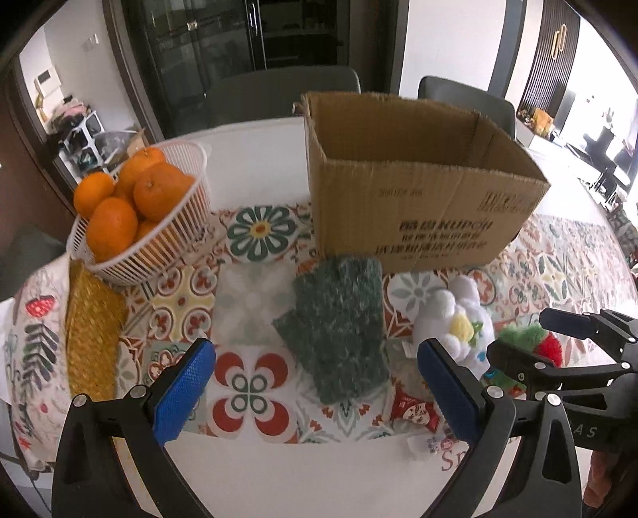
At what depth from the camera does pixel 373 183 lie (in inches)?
5.87

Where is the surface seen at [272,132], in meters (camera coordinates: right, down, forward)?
(-0.091, -0.289, 0.446)

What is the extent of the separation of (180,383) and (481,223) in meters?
0.25

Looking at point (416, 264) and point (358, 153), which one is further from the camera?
point (358, 153)

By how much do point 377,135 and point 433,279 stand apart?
0.604 ft

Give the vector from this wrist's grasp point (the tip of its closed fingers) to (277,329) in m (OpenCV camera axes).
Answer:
(-0.032, 0.015, 0.073)

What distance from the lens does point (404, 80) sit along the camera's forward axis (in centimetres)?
96.4

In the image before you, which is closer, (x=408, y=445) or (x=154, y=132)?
(x=408, y=445)

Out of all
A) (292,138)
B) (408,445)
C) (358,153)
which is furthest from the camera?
(292,138)

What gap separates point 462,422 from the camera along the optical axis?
0.201 ft

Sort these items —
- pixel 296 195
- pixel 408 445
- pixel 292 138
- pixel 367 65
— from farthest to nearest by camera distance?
1. pixel 367 65
2. pixel 292 138
3. pixel 296 195
4. pixel 408 445

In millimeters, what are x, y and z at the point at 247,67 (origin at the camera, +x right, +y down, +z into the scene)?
(-378, -1124, 962)

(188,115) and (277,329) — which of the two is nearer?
(277,329)

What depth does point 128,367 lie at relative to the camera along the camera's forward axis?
0.709 ft

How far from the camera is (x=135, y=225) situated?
0.716 ft

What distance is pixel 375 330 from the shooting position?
0.678 ft

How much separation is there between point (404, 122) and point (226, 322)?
0.31 m

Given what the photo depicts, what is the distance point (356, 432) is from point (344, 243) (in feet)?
0.57

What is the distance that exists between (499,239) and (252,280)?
285 mm

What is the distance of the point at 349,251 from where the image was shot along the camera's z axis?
0.22m

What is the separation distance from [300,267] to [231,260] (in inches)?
3.39

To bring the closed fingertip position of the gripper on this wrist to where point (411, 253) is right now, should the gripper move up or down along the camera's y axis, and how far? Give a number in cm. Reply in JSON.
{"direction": "up", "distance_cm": 5.2}

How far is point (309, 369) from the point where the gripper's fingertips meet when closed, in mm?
86

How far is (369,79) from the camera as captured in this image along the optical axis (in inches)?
45.48

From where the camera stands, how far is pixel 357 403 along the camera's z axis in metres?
0.20

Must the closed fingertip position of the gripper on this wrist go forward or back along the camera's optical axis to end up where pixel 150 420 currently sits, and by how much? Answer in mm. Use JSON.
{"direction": "back", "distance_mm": 76}

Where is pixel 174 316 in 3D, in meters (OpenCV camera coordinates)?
(-0.167, 0.053, 0.252)
